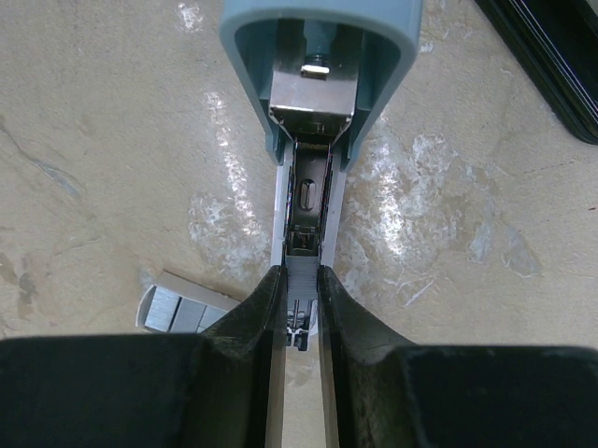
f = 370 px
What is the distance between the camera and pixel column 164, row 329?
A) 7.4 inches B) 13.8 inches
A)
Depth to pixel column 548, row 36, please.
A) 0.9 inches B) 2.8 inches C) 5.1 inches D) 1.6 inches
C)
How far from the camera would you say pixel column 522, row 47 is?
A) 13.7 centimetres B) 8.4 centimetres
A)
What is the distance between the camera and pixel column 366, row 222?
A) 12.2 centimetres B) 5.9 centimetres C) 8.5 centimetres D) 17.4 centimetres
D)
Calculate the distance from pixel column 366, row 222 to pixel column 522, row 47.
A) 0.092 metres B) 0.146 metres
A)
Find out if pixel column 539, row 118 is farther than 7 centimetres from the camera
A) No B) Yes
B)
